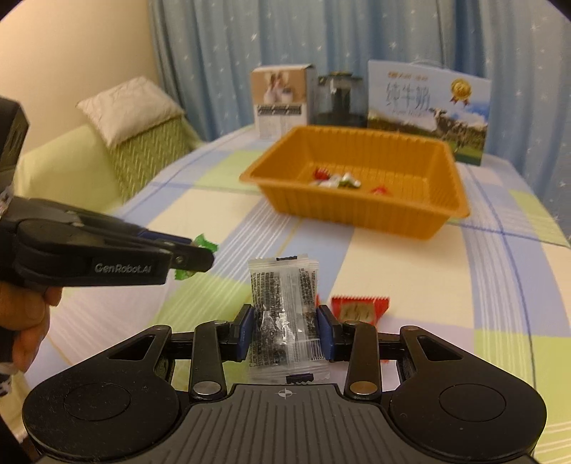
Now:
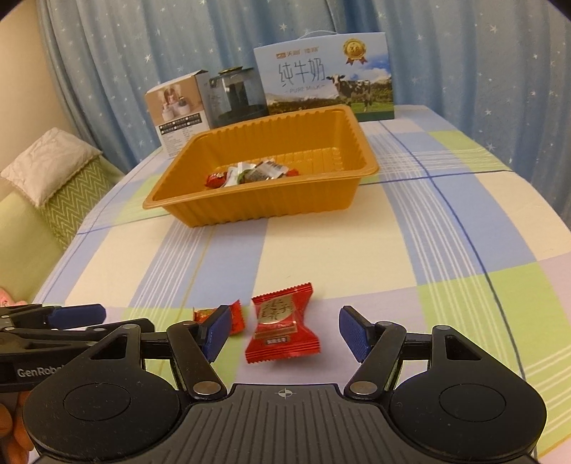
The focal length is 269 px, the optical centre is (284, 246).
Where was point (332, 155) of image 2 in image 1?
[421, 186]
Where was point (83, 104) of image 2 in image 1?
[177, 63]
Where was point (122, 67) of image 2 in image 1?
[225, 38]
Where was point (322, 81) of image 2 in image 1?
[424, 111]
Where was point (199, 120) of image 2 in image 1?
[298, 112]
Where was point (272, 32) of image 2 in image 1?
[381, 47]
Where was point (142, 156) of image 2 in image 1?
[225, 129]
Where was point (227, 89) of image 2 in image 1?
[333, 91]
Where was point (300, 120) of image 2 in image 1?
[400, 144]
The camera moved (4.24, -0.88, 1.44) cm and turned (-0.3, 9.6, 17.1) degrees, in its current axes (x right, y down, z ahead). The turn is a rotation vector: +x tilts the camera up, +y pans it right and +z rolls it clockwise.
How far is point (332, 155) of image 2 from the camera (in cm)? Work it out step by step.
Match in image 1: (421, 186)
Lens distortion: too large to triangulate
Estimated depth ≈ 39.7 cm
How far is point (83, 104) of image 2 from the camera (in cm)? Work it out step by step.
Match in image 1: (177, 63)
Lens distortion: too large to triangulate
Estimated depth ≈ 99.6 cm
